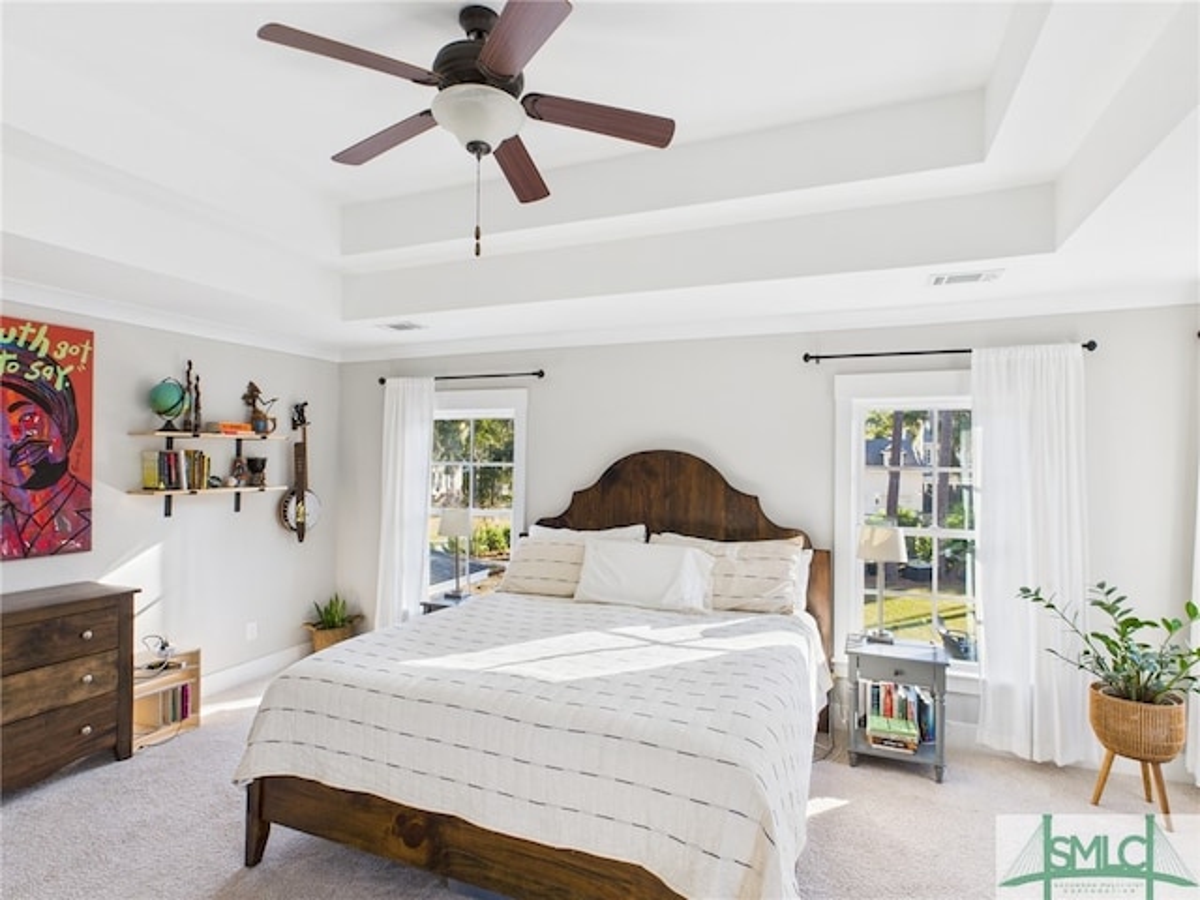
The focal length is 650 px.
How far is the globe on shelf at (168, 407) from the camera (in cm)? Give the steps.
Edges: (168, 378), (168, 429)
True size ≈ 29.1 cm
Apparent size = 429 - 378 = 51 px
Depth = focal length × true size / apparent size = 650 × 29.1 / 51 = 370.9 cm
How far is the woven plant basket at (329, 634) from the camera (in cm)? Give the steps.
Edges: (305, 627), (360, 620)
True size ≈ 40.2 cm
Apparent size = √((360 - 305)² + (627 - 620)²) = 55 px
Depth = focal length × true size / apparent size = 650 × 40.2 / 55 = 475.1 cm
